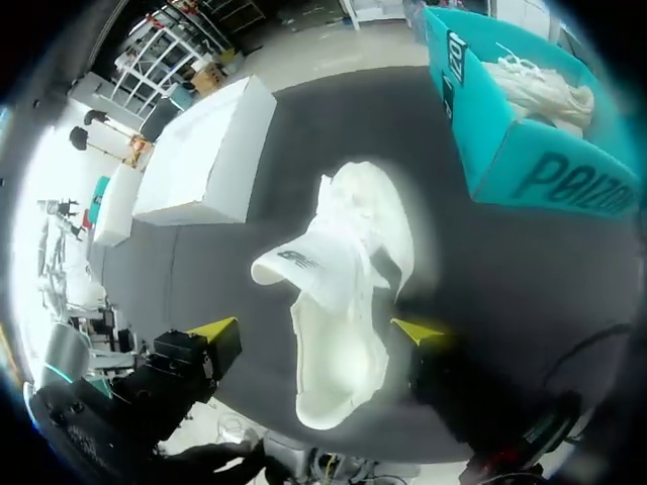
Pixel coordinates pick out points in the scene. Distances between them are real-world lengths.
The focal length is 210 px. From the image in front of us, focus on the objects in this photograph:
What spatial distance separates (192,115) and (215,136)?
21.2 centimetres

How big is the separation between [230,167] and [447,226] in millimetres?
328

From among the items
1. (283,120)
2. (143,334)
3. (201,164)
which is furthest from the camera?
(143,334)

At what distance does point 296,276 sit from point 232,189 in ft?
0.86

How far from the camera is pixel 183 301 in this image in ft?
1.32

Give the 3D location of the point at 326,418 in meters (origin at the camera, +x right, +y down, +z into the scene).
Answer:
(0.008, 0.152, 0.142)

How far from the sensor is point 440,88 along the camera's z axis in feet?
0.76

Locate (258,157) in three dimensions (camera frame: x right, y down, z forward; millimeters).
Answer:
(-110, -166, 368)

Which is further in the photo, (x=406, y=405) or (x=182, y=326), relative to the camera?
(x=182, y=326)

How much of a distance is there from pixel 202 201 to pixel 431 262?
12.35 inches

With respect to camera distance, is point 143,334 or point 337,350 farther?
point 143,334

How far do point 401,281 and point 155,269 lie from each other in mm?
622

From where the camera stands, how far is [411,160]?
26.0 cm

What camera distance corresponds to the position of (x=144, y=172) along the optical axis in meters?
0.71

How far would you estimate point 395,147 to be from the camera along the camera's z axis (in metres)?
0.27

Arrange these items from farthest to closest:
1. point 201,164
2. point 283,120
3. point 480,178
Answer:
point 283,120, point 201,164, point 480,178

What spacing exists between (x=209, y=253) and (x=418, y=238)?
364mm

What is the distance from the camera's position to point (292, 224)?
316 mm

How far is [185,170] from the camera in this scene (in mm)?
311

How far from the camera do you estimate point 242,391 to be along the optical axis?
0.30 m

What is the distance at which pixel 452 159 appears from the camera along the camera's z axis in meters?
0.24

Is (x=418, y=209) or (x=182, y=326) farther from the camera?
(x=182, y=326)

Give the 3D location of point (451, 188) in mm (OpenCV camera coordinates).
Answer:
(177, -75, 232)
